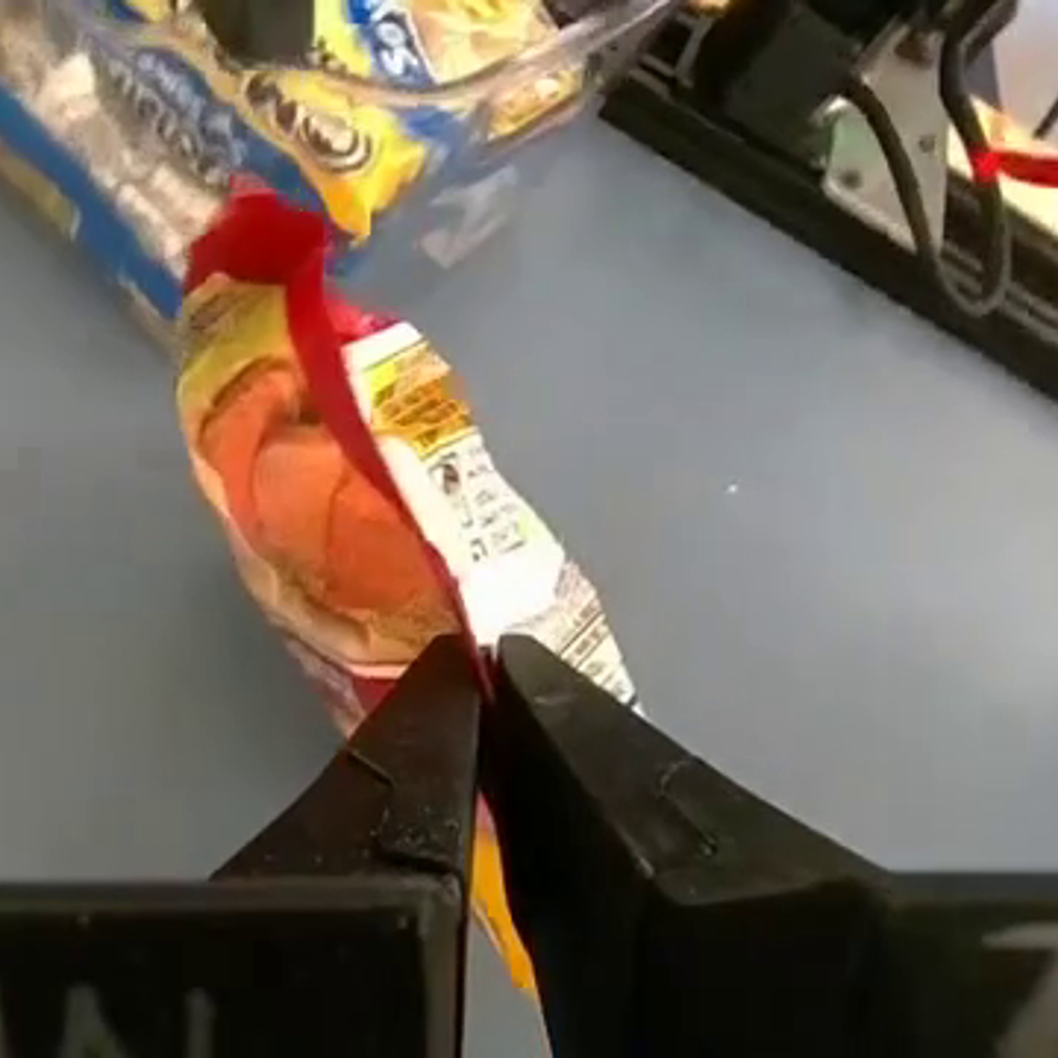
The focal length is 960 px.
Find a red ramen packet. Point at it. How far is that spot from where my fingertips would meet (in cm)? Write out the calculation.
Where the fingertips would meet: pixel (502, 685), depth ~ 10.9 cm
Red ramen packet: pixel (395, 548), depth ~ 10.8 cm
Ahead = object depth - fingertip depth = 10.8 - 10.9 = -0.1 cm
Right of the fingertips ~ -1.2 cm
Down from the fingertips ~ -1.6 cm
Straight-line distance = sqrt(ahead**2 + right**2 + down**2) = sqrt((-0.1)**2 + (-1.2)**2 + (-1.6)**2) = 2.0 cm
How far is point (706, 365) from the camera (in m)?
0.31
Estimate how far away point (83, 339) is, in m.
0.24
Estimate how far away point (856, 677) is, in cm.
27.1
